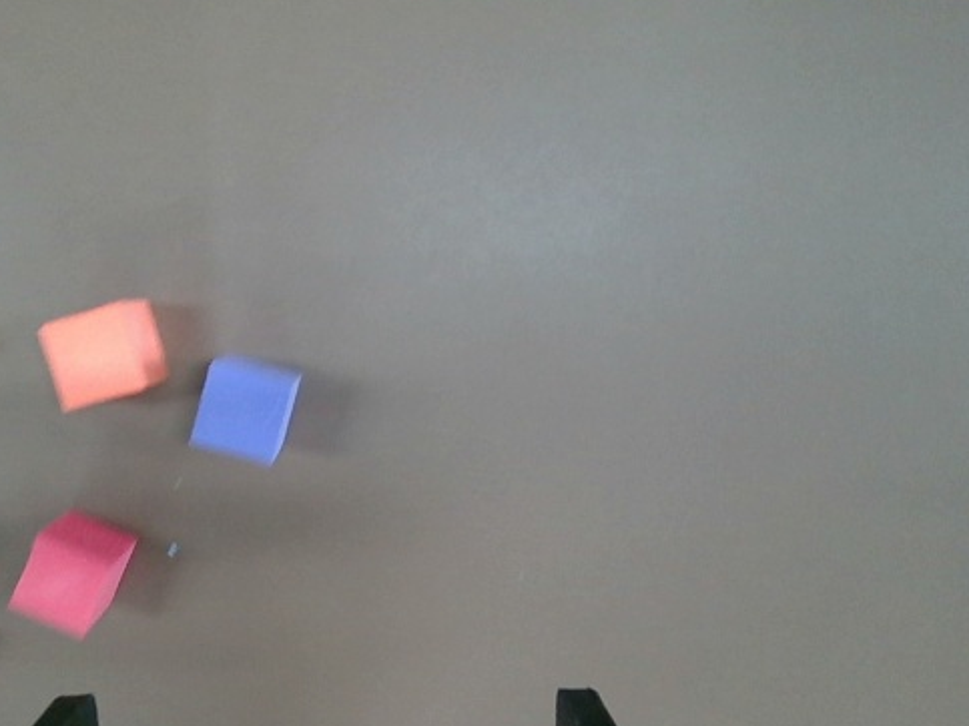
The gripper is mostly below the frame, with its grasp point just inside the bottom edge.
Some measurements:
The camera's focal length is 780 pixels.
Measured from the fingertips, the purple block at (245, 408) is 398 millimeters away.
